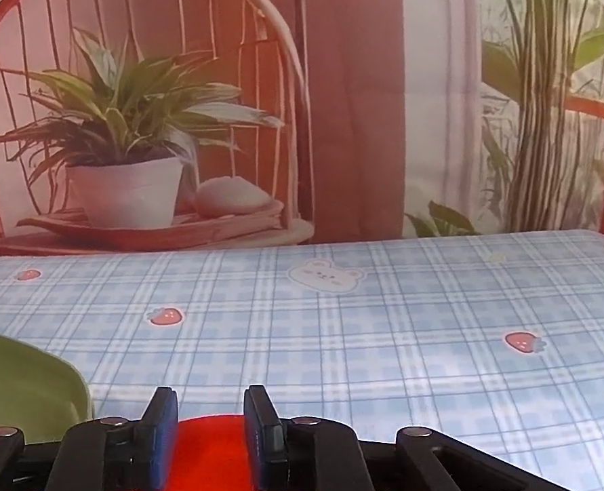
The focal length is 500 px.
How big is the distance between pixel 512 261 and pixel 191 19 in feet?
1.319

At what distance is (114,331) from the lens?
1.196 ft

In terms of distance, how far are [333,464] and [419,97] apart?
0.530 meters

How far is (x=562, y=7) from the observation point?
0.489 meters

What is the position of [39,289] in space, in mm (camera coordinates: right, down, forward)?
(-244, 40, 427)

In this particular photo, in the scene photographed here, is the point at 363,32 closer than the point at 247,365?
No

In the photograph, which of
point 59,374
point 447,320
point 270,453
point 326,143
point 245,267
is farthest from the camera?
point 326,143

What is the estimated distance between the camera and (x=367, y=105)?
1.818 feet

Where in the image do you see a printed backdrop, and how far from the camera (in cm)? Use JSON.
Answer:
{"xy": [166, 76], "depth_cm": 51.9}

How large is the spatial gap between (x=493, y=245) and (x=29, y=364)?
1.375 feet

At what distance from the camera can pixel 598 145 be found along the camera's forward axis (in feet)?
1.832

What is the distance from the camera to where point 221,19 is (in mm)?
496

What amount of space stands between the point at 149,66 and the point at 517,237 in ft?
1.410

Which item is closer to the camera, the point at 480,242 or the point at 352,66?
the point at 480,242

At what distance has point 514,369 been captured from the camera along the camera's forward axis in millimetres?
310

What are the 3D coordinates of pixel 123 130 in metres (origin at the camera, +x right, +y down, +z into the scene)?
(-0.200, -0.134, 0.543)

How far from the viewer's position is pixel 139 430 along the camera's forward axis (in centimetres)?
9.1

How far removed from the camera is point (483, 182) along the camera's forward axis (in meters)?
0.596
